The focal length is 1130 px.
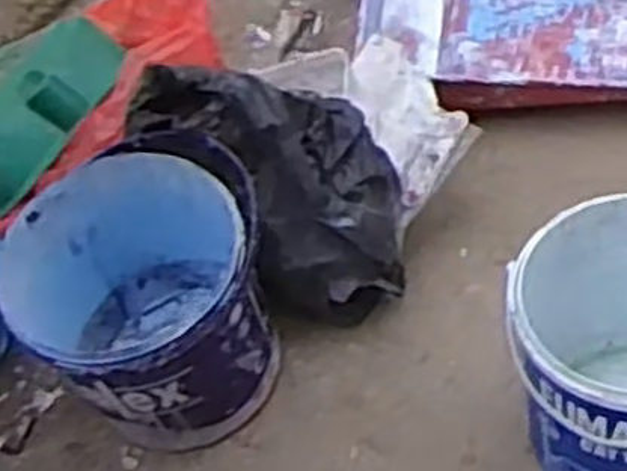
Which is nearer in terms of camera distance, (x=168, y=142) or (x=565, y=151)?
(x=168, y=142)

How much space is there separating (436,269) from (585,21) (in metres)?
0.362

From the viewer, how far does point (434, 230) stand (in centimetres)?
113.7

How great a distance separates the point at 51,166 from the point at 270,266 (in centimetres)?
24.6

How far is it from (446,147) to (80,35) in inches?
15.46

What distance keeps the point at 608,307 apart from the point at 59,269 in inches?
19.05

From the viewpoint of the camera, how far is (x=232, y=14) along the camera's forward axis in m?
1.434

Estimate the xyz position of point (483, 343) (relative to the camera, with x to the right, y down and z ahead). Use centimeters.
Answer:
(15.6, 9.9, 102.6)

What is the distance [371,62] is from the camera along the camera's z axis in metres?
1.143

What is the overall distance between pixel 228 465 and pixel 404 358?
183 millimetres

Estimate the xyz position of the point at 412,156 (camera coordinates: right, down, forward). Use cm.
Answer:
(9.5, -7.5, 107.4)

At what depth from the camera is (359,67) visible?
113.8 cm

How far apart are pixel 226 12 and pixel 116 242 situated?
0.460 meters

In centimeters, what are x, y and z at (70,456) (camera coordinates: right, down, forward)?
(-21.9, 20.3, 107.6)

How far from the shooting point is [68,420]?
1.141 metres

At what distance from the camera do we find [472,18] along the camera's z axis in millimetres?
1307

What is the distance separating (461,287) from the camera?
1080 millimetres

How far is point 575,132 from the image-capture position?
119.4 cm

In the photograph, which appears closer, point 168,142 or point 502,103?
point 168,142

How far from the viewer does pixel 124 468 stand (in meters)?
1.053
